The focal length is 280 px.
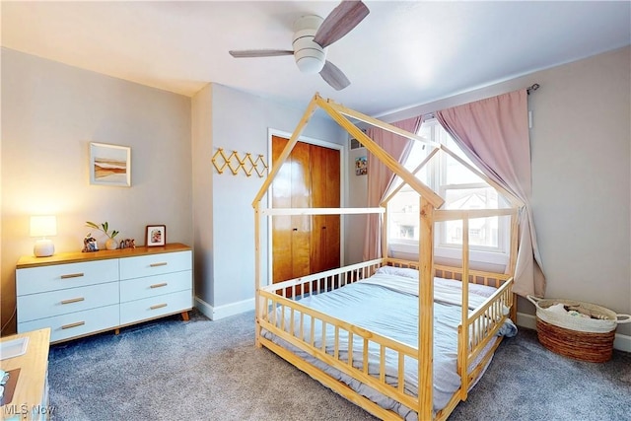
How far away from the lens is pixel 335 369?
67.5 inches

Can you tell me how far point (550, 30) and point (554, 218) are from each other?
1538mm

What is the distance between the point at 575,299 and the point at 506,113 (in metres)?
1.78

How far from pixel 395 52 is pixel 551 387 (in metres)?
2.61

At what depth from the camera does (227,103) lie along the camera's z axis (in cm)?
296

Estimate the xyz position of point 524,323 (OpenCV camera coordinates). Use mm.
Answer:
(2002, 1089, 2641)

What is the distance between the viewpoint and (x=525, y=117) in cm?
256

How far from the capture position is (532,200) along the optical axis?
2.59 meters

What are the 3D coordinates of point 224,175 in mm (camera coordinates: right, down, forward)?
(-983, -382, 2963)

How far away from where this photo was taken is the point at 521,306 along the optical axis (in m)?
2.68

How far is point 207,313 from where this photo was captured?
2957 millimetres

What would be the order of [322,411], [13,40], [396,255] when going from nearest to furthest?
[322,411] → [13,40] → [396,255]

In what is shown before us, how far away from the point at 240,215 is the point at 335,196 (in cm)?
154

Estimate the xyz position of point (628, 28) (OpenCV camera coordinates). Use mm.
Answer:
(2228, -1298, 1957)

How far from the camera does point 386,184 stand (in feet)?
11.6

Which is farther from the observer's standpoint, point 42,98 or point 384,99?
point 384,99

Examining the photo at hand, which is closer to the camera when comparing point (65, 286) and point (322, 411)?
point (322, 411)

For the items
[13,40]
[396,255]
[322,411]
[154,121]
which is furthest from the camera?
[396,255]

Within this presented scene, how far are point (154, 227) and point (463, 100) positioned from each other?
3620 millimetres

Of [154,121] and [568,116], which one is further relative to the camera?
[154,121]

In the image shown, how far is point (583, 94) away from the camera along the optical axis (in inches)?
92.3

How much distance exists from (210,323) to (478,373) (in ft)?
7.69

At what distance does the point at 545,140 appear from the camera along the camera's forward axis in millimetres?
2521
